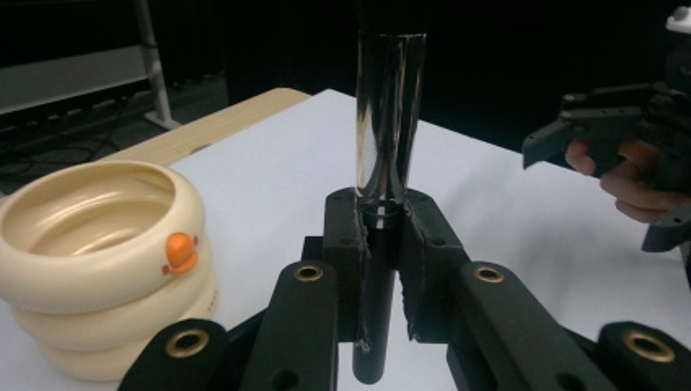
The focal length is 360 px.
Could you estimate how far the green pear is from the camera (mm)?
No green pear visible.

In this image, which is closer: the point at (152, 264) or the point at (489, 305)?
The point at (489, 305).

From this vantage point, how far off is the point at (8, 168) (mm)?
Around 1423 mm.

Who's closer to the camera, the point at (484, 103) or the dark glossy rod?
The dark glossy rod.

